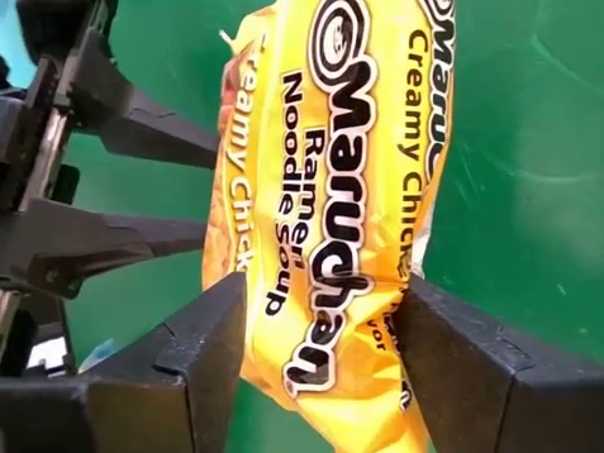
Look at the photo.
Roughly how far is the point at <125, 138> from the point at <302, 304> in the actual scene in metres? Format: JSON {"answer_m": 0.121}
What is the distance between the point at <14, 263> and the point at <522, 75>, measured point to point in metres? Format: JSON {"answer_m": 0.170}
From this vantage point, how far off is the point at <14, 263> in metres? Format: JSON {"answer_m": 0.130}
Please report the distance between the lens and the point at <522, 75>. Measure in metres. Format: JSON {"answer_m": 0.125}
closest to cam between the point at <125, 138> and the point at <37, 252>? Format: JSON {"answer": "point at <37, 252>"}
